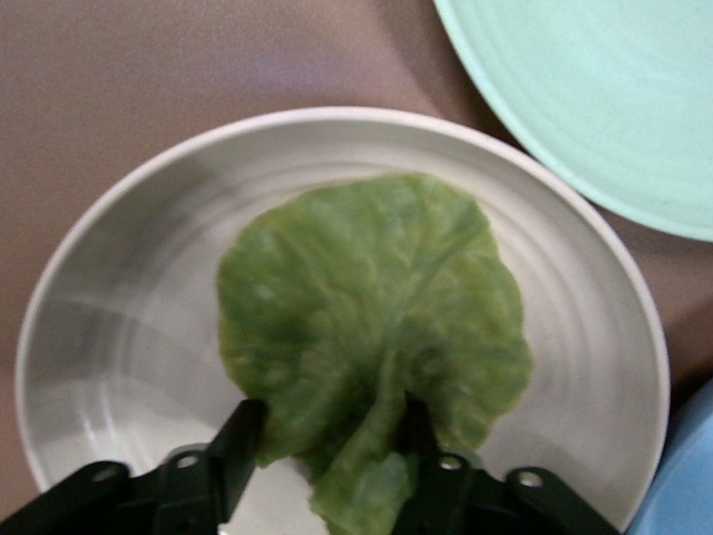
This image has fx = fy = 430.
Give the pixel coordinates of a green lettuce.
<373, 312>
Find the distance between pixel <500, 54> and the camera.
4.6 inches
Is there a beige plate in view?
yes
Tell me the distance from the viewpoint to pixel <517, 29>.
4.7 inches
